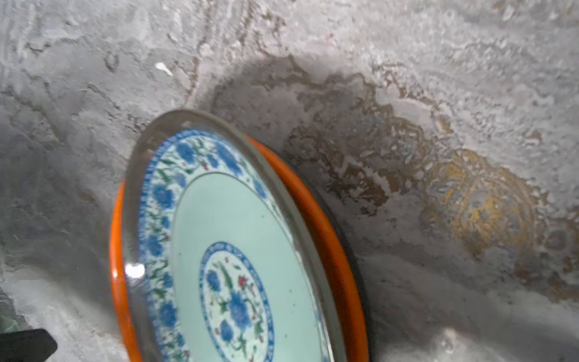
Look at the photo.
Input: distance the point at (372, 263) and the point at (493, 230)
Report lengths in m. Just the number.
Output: 0.045
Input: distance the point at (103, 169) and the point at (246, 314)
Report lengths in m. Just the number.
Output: 0.154
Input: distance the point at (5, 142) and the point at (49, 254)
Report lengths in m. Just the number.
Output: 0.108
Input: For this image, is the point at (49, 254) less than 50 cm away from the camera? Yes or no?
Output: Yes.
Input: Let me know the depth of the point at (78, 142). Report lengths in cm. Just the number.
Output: 27.1
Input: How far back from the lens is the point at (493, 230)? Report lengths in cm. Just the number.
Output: 10.2
